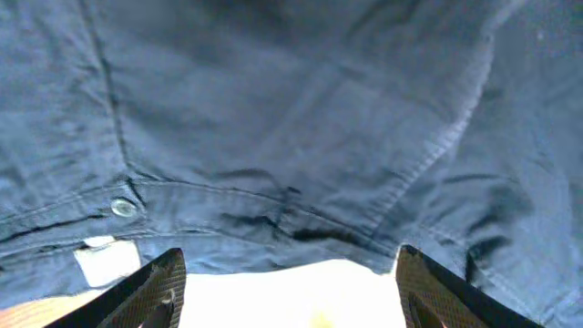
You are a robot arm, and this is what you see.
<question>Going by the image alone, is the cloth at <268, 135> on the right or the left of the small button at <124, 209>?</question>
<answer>Right.</answer>
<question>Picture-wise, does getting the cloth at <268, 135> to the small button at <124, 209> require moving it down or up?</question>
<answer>Down.</answer>
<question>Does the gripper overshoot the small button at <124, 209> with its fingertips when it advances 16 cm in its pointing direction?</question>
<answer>Yes.</answer>
